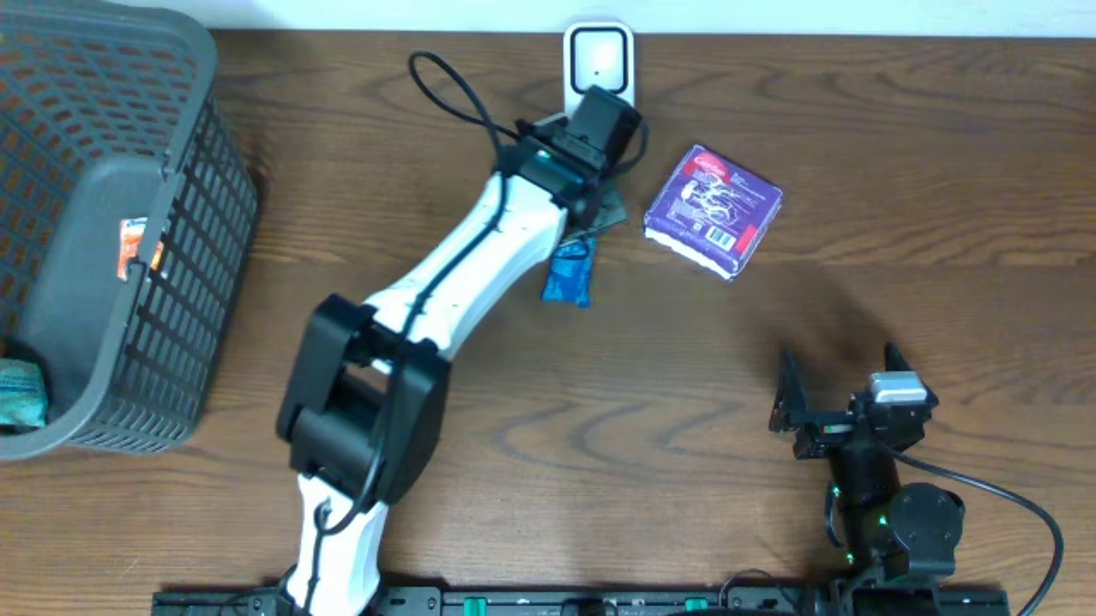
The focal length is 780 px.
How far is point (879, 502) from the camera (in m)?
0.625
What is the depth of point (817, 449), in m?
0.719
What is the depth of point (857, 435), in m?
0.692
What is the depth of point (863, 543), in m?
0.665
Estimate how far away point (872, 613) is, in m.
0.632
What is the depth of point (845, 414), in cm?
69.8
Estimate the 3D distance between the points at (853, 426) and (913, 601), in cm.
14.8
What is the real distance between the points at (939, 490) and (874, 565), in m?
0.095
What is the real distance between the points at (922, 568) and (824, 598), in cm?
14.3
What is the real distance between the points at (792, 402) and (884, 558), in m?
0.148
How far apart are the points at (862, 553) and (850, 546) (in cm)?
1.6
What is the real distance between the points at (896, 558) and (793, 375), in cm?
18.5
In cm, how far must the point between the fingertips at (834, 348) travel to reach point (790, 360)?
5.3
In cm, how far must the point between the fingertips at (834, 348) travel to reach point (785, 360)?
5.4
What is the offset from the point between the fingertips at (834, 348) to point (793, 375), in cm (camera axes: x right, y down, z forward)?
-5.0, 2.4, -3.2
